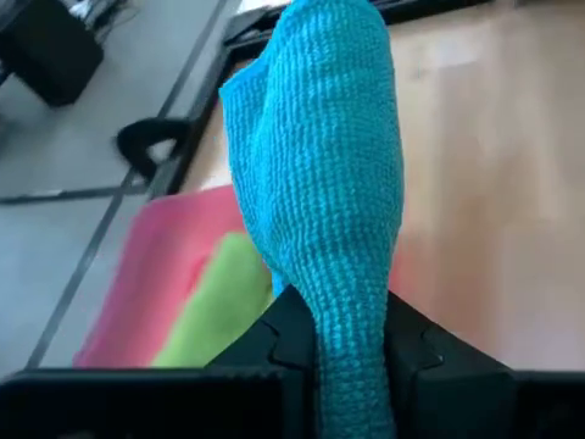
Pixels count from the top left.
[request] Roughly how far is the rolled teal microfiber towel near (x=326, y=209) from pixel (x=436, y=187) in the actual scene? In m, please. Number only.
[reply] 0.230
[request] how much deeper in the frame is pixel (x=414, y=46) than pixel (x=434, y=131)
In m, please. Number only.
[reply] 0.071
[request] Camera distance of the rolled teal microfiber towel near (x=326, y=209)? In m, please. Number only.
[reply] 0.088
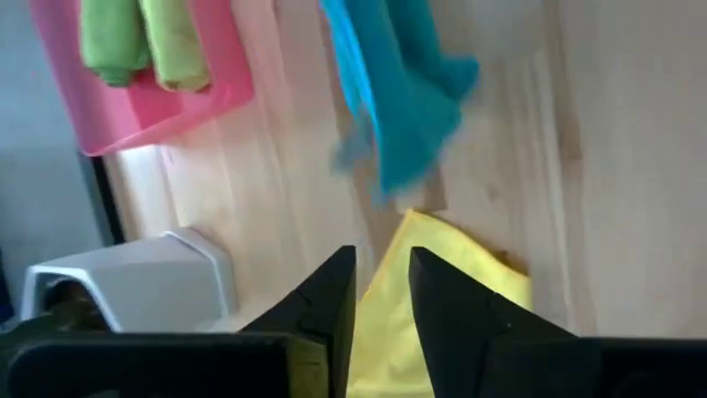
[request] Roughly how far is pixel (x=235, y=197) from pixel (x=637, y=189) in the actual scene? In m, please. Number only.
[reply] 0.351
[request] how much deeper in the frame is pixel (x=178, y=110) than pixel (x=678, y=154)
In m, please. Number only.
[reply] 0.129
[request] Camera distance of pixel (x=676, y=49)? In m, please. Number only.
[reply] 0.234
